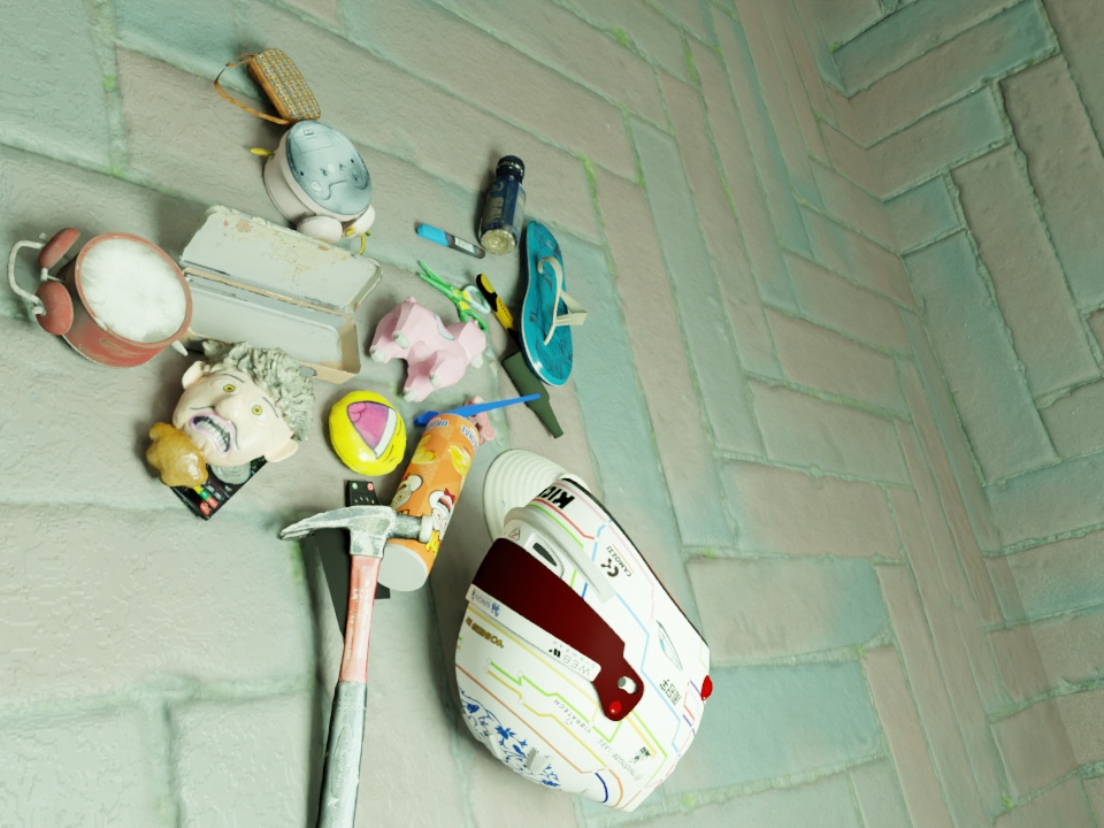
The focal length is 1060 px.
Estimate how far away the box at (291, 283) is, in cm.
105.1
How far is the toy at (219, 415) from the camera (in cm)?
95.2
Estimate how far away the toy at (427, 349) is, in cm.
121.9
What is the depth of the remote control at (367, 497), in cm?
107.6
